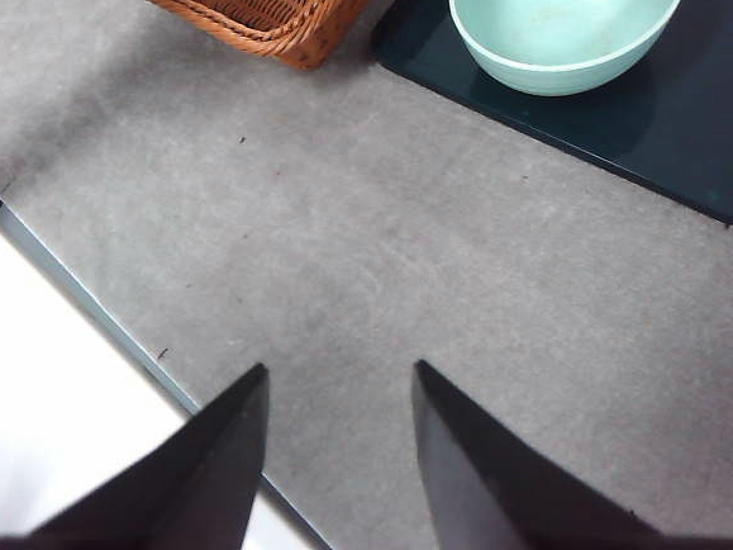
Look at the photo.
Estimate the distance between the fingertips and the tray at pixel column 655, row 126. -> About 279 mm.
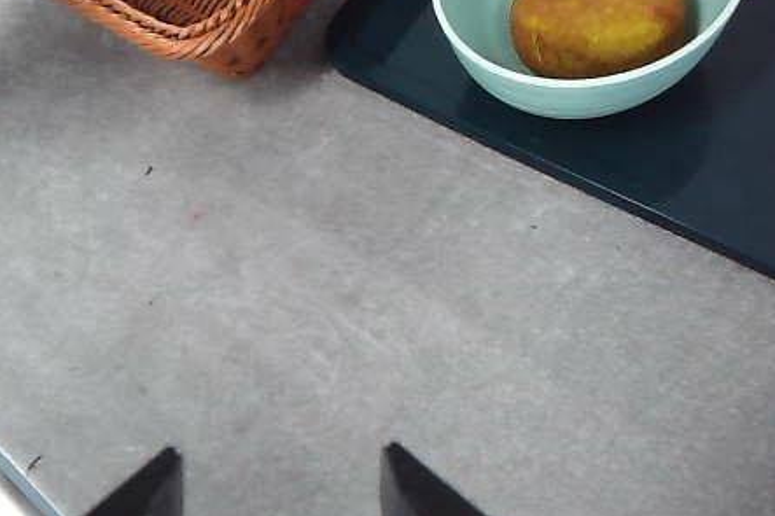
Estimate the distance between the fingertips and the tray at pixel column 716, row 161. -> About 279 mm.
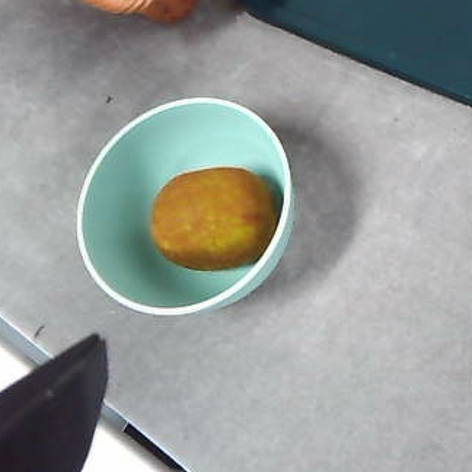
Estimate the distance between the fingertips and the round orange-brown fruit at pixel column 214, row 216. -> About 221 mm.
